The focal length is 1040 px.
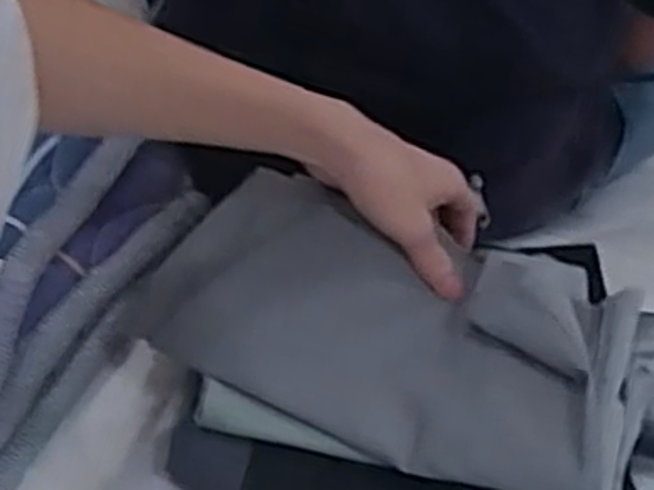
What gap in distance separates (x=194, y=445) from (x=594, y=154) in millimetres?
455

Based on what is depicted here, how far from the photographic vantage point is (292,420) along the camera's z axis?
0.571 m

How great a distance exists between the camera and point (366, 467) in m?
0.570

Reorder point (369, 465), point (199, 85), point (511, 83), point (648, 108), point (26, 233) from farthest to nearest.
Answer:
point (648, 108) → point (511, 83) → point (26, 233) → point (369, 465) → point (199, 85)

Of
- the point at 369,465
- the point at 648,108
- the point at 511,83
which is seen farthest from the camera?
the point at 648,108

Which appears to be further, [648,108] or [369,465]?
[648,108]

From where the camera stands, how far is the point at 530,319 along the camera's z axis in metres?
0.577

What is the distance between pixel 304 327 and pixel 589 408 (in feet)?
0.520

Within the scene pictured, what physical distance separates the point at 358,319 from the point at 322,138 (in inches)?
4.14

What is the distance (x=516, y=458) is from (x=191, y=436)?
17.6cm

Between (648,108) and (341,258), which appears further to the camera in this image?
(648,108)

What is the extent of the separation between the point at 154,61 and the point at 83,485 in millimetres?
260

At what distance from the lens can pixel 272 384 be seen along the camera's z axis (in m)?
0.573

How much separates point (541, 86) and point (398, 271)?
18.9cm

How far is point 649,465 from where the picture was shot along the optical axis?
59.6 centimetres

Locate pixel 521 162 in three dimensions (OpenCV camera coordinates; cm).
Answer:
(14.5, -6.2, 79.1)

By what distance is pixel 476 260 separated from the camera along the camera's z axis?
2.122ft

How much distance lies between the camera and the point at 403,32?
0.689m

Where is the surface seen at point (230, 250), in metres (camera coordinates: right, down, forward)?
(-0.058, 0.003, 0.620)

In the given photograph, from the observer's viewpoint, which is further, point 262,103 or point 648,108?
point 648,108

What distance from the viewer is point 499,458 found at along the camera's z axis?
55.0 cm

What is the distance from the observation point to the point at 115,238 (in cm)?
68.1

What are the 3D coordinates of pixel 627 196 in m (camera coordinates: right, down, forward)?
(0.265, -0.043, 0.935)
